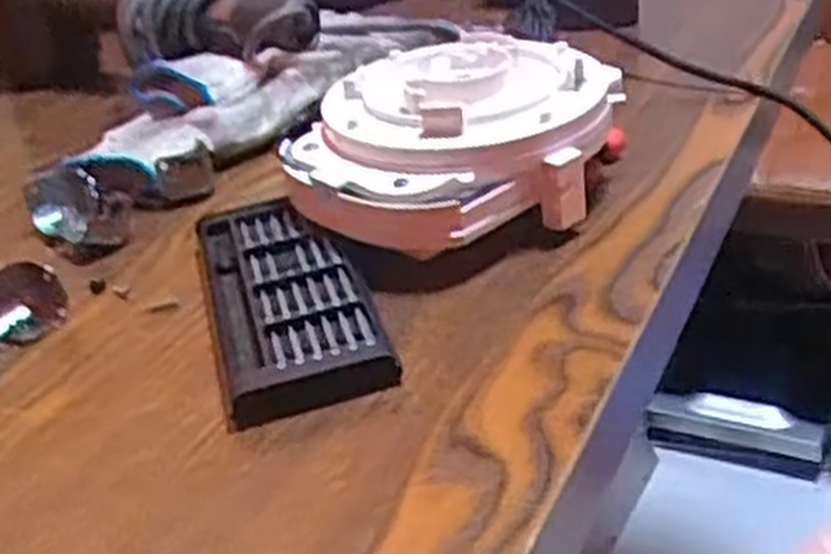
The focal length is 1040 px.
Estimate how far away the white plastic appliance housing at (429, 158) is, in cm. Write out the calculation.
Edges: (281, 167), (624, 99)
Actual span: about 16.9 cm
Apparent span = sqrt((624 - 281)^2 + (167 - 99)^2) = 350 px
Distance = focal length * actual span / apparent span = 1040 * 16.9 / 350 = 50.2 cm
